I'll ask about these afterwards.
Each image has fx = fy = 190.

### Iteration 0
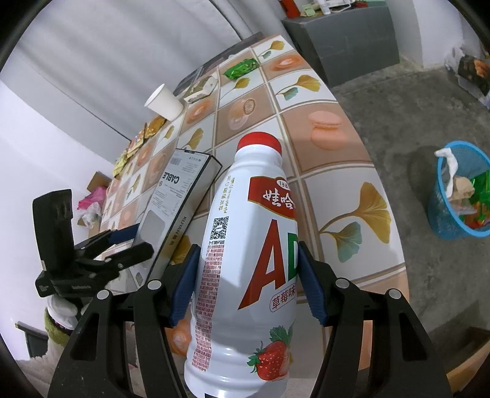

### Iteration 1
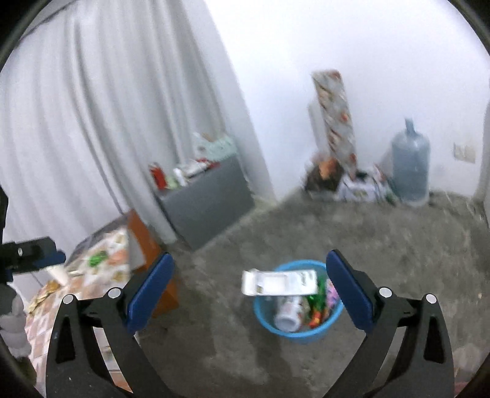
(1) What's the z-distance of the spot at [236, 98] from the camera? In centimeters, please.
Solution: Approximately 107.4 centimetres.
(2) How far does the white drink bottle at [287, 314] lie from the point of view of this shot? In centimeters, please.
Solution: Its depth is about 42.7 centimetres.
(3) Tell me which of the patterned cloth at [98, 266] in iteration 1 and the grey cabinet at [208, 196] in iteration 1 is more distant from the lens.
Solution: The grey cabinet, I'd say.
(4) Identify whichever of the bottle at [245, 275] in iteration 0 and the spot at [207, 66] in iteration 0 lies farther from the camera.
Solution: That's the spot at [207, 66] in iteration 0.
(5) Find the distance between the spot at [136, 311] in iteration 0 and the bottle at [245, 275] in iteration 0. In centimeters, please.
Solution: It's about 5.5 centimetres.
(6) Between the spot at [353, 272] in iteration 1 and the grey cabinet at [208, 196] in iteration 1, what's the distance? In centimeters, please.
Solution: About 109.2 centimetres.
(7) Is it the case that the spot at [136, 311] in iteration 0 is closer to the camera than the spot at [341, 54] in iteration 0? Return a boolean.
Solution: True
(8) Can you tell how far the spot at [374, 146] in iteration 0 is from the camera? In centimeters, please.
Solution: Roughly 58.2 centimetres.
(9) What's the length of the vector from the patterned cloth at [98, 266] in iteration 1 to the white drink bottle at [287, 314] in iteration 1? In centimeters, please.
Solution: Estimated: 57.0 centimetres.
